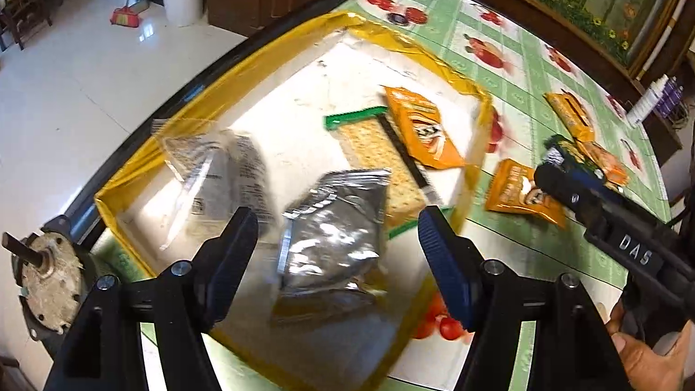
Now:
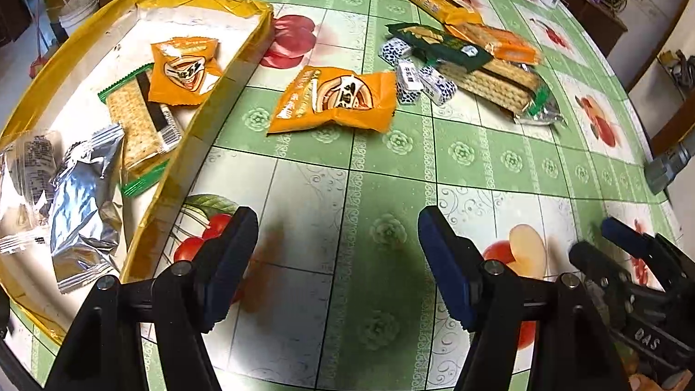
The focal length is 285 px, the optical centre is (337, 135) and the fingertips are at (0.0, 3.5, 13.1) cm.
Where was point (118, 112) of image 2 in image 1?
[366, 151]
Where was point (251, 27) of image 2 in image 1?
[467, 106]
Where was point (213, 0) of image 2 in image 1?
[436, 64]
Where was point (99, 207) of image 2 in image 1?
[377, 254]
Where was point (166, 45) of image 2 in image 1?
[397, 93]
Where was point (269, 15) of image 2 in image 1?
[488, 104]
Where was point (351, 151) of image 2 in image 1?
[530, 234]
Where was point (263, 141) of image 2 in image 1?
[481, 214]
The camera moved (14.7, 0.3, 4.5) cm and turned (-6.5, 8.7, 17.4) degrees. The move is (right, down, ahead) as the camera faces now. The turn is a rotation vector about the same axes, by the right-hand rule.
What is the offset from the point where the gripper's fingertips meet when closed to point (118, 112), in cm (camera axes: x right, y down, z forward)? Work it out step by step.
In image 1: (366, 151)
Lens distortion: too large to triangulate
Depth by eye ≈ 16.1 cm
Right of the camera ≈ -15.8 cm
Down from the camera ≈ -1.7 cm
From the fingertips = (right, down, depth) - fingertips = (-15.8, -1.7, 16.1) - (0.0, 3.5, 13.1) = (-15.8, -5.2, 3.0) cm
Between the fingers? no
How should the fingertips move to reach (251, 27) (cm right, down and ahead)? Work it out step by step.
In image 1: (467, 106)
Lens distortion: too large to triangulate
Depth by eye ≈ 24.2 cm
Right of the camera ≈ -7.9 cm
Down from the camera ≈ -10.0 cm
From the fingertips = (right, down, depth) - fingertips = (-7.9, -10.0, 24.2) - (0.0, 3.5, 13.1) = (-7.9, -13.5, 11.1) cm
Between the fingers? no
